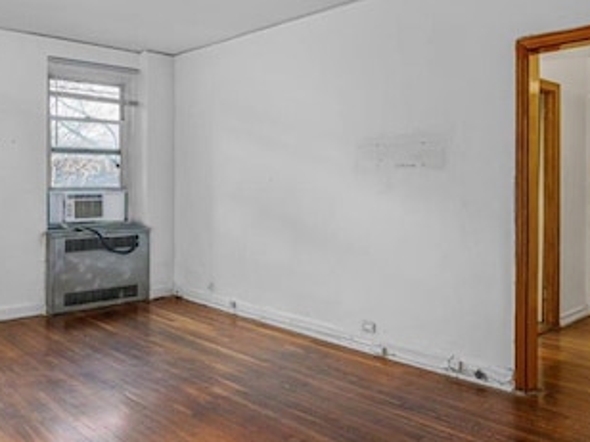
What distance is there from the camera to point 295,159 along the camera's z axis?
476 centimetres

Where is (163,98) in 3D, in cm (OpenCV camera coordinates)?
(-145, -137, 616)

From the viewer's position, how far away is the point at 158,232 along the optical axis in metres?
6.18

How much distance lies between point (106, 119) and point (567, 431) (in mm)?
5085

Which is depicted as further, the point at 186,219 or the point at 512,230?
the point at 186,219

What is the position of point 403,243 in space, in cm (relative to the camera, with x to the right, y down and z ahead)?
(78, 16, 397)

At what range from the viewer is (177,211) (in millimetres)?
6251

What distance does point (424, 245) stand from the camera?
3831 mm

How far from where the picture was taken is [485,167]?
3.46m

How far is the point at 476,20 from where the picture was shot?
3.45 metres

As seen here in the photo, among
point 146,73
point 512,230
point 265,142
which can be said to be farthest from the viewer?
point 146,73

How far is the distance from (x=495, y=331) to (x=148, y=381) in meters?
2.24

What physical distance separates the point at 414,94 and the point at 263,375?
218 cm

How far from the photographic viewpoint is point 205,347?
441 centimetres

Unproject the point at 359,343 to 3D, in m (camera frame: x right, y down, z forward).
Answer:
(0.50, 0.93, 4.29)

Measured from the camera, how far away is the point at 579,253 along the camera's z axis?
5.16 m

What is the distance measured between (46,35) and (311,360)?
156 inches

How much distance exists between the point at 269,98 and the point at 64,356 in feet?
8.80

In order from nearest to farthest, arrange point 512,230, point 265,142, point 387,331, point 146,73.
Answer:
point 512,230, point 387,331, point 265,142, point 146,73

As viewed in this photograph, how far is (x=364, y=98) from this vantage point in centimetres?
416

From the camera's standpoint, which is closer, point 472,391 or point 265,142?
point 472,391

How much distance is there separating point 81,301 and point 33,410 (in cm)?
248

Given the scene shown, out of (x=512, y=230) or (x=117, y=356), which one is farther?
(x=117, y=356)
